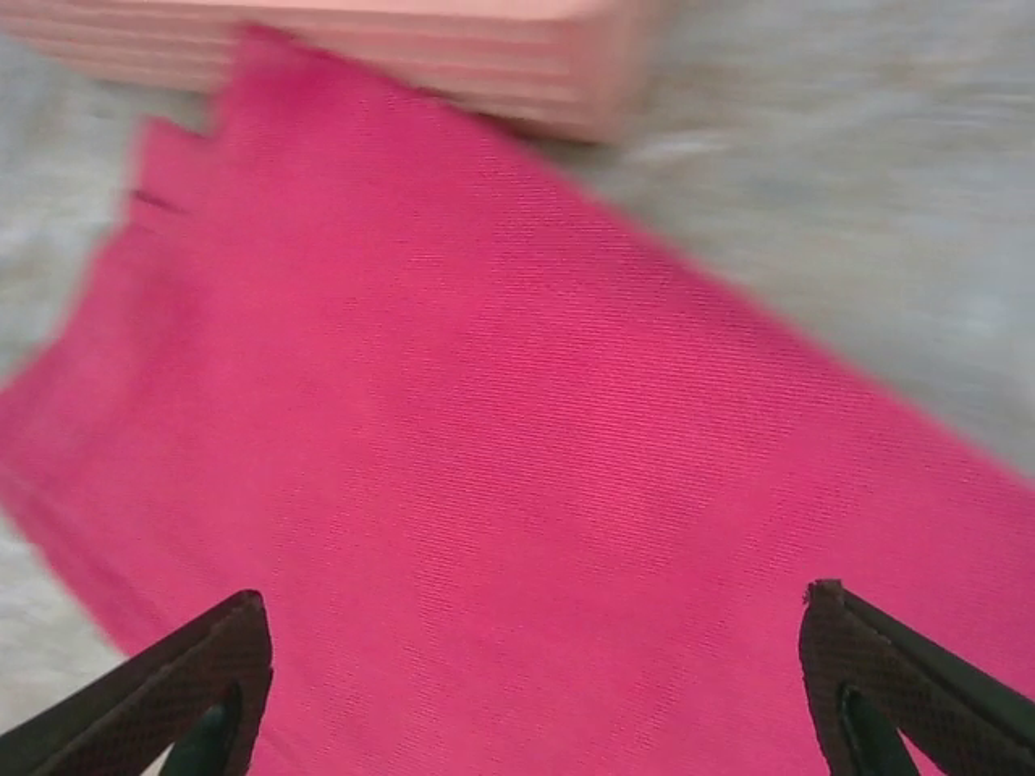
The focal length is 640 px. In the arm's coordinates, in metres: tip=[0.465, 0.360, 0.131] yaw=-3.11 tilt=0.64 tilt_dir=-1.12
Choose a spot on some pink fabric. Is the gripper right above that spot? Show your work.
Pink fabric: pixel (534, 485)
Where the gripper would land: (635, 542)
Gap right in the picture ≈ -0.032 m
Gap up in the picture ≈ 0.018 m
Picture right, in the arm's axes = (cos(yaw), sin(yaw)) = (cos(-3.11), sin(-3.11)) = (-1.000, -0.032)
Picture up, in the arm's axes = (-sin(yaw), cos(yaw)) = (0.032, -1.000)
Move = gap right × picture right + gap up × picture up = -0.032 × (-1.000, -0.032) + 0.018 × (0.032, -1.000) = (0.033, -0.017) m
Goal = tip + move = (0.465, 0.360) + (0.033, -0.017) = (0.498, 0.343) m
Length of the move = √(0.033² + (-0.017)²) = 0.037 m
Lined up (within 0.02 m)? 0.037 ≥ 0.02, so no
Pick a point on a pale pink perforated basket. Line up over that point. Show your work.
Pale pink perforated basket: pixel (552, 65)
Where the gripper would land: (635, 542)
Gap right in the picture ≈ -0.014 m
Gap up in the picture ≈ 0.138 m
Picture right, in the arm's axes = (cos(yaw), sin(yaw)) = (cos(-3.11), sin(-3.11)) = (-1.000, -0.032)
Picture up, in the arm's axes = (-sin(yaw), cos(yaw)) = (0.032, -1.000)
Move = gap right × picture right + gap up × picture up = -0.014 × (-1.000, -0.032) + 0.138 × (0.032, -1.000) = (0.018, -0.138) m
Goal = tip + move = (0.465, 0.360) + (0.018, -0.138) = (0.483, 0.222) m
Length of the move = √(0.018² + (-0.138)²) = 0.139 m
Lined up before moving (within 0.02 m)? 0.139 ≥ 0.02, so no
